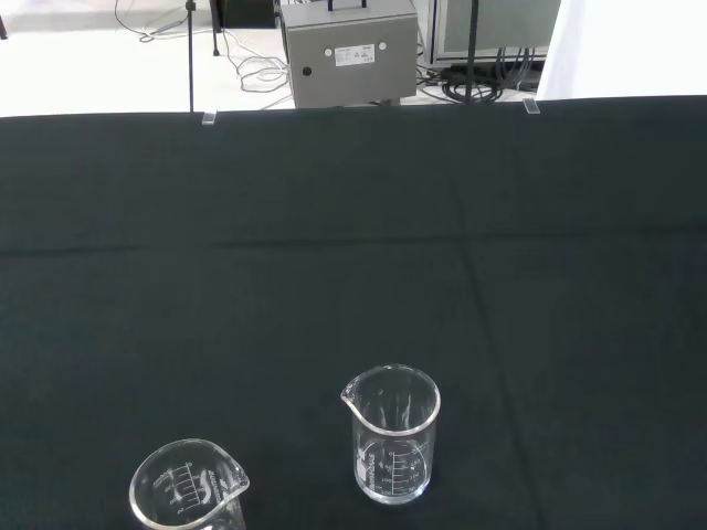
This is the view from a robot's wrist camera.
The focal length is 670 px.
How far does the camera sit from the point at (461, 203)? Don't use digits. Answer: Eighty-six centimetres.
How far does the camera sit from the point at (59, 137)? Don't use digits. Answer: One hundred centimetres.
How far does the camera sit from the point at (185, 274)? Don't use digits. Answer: Seventy-six centimetres.
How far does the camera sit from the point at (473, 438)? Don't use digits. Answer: Fifty-nine centimetres.
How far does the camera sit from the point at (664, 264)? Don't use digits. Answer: Seventy-seven centimetres.
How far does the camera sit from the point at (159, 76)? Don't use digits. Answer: Two hundred sixty-five centimetres.
